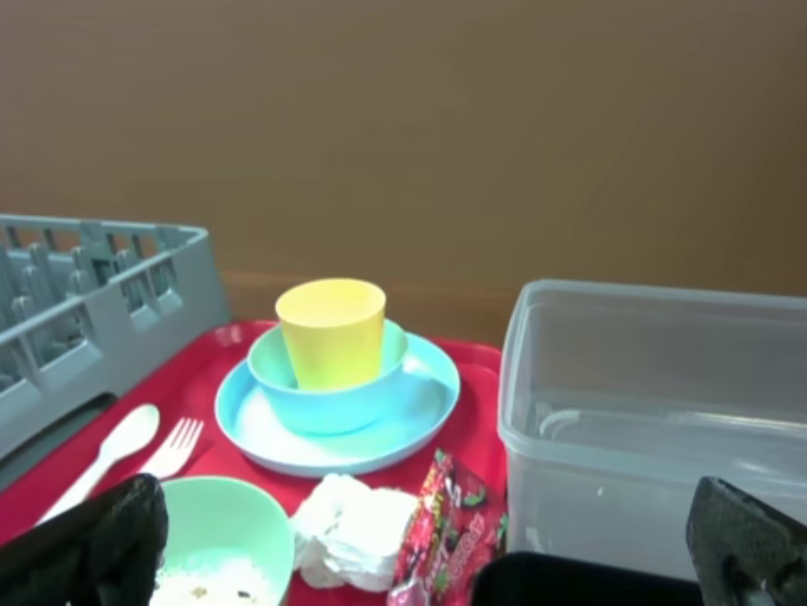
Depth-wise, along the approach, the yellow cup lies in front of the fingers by 24.3 centimeters.
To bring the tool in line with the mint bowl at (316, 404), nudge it left.
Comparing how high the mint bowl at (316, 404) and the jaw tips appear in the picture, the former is higher.
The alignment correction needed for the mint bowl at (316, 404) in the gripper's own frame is 7.5 centimeters left and 14.3 centimeters down.
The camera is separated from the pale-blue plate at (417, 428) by 39.1 centimeters.
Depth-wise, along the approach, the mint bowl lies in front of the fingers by 23.2 centimeters.
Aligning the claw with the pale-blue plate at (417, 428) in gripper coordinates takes 0.8 centimeters left and 17.3 centimeters down.
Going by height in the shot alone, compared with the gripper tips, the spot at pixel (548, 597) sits lower.
